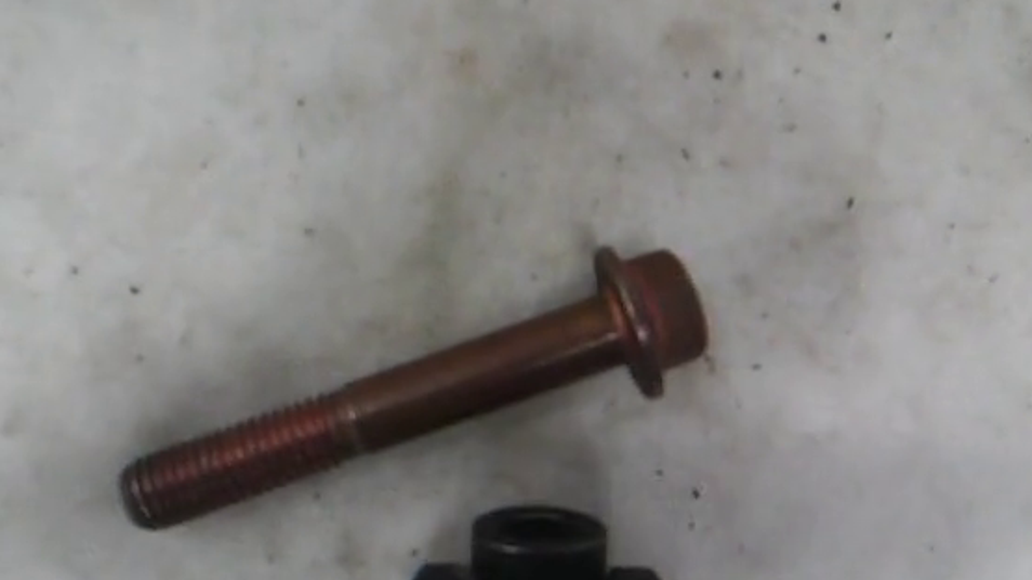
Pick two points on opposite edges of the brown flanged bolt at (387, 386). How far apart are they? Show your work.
Real span: about 6.6 cm
Edge pixels: (186, 440), (700, 304)
Span in the image = sqrt((700 - 186)^2 + (440 - 304)^2) = 532 px
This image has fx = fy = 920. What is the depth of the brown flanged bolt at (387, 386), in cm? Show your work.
Distance from the camera = focal length * real span / span in the image = 920 * 6.6 / 532 = 11.4 cm
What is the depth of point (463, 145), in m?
0.118
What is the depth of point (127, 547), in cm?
12.1
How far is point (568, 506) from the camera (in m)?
0.130
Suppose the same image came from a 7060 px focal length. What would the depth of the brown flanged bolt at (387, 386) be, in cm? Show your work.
Distance from the camera = focal length * real span / span in the image = 7060 * 6.6 / 532 = 87.6 cm
